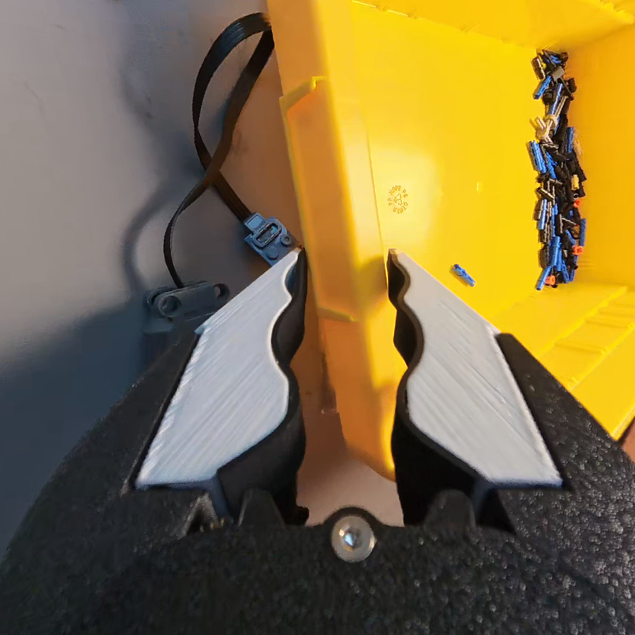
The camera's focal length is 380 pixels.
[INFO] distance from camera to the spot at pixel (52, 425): 13 centimeters.
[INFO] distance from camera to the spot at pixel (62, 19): 12 centimeters.
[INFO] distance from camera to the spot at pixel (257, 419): 8 centimeters.
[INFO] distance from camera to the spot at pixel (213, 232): 15 centimeters.
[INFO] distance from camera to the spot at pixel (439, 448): 7 centimeters.
